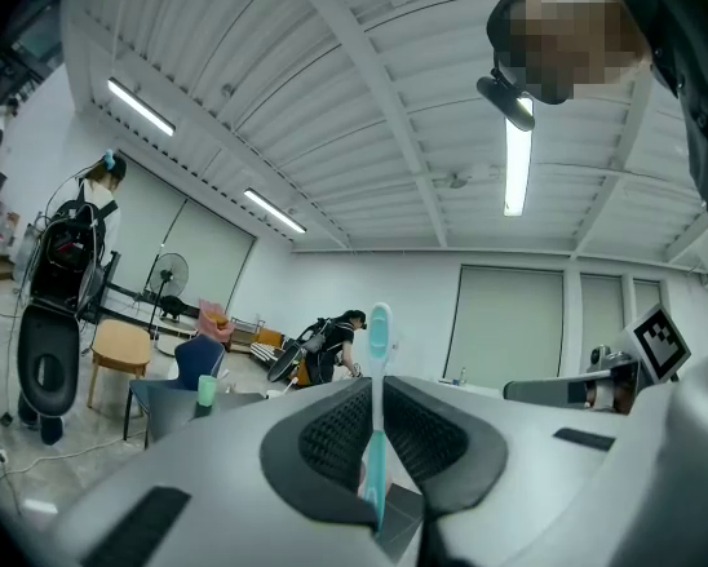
[request] How far does the camera sit from pixel (473, 359), in feet? A rough figure will do. Leave out the unit.
[reply] 8
[request] How far does the camera sit from pixel (375, 296), in feet? A rough figure will do. Leave out the unit.
[reply] 11
[request] How far does the camera sit from pixel (349, 265), in feet? A rough figure will do. Leave out the unit.
[reply] 13
